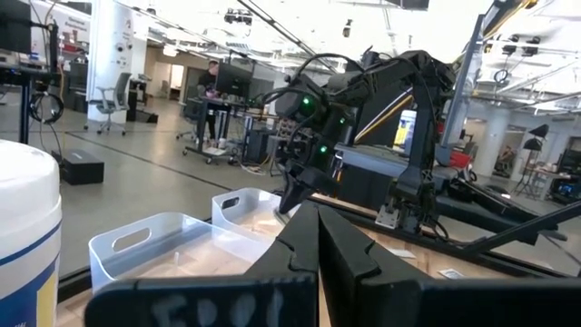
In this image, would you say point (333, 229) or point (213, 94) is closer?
point (333, 229)

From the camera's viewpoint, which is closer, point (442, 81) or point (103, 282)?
point (103, 282)

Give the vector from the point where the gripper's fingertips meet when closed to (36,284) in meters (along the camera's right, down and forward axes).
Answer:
(-0.133, 0.038, 0.030)

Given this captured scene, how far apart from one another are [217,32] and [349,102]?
15.656 feet

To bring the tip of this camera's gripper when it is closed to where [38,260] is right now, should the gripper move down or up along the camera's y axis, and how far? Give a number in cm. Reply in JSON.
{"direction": "down", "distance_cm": 2.6}

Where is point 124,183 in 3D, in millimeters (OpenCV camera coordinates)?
(-1457, 155, 2529)

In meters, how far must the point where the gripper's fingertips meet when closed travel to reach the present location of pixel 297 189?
0.426

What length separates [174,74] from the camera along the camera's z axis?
4967mm

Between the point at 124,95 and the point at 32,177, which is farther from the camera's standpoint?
the point at 124,95

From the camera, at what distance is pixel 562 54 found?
388.9 centimetres

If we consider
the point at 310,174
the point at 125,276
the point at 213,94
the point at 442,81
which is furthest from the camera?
the point at 213,94

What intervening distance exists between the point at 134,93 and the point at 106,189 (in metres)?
2.482

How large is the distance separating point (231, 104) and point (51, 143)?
6.238 ft

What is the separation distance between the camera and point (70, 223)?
6.090ft

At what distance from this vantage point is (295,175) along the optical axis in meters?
0.530

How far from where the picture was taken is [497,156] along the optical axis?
167.35 inches

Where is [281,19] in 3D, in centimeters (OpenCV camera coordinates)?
(-16.6, -217.8, 435.5)

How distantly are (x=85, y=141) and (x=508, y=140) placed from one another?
557.2cm

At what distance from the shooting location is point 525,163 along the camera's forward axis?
4067 millimetres

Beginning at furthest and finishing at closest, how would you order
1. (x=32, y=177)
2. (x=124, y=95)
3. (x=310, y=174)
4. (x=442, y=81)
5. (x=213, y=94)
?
1. (x=124, y=95)
2. (x=213, y=94)
3. (x=442, y=81)
4. (x=310, y=174)
5. (x=32, y=177)

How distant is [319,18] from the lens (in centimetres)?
430.9

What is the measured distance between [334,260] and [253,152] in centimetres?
370.6

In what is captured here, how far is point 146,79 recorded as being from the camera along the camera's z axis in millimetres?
4462

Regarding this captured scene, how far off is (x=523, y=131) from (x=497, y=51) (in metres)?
1.180

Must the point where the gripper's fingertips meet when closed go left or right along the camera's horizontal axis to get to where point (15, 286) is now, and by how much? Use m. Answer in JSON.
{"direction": "left", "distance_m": 0.132}

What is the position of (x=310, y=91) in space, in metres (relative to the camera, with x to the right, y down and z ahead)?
(0.027, -0.120, 0.473)

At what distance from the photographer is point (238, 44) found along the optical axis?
469.1 cm
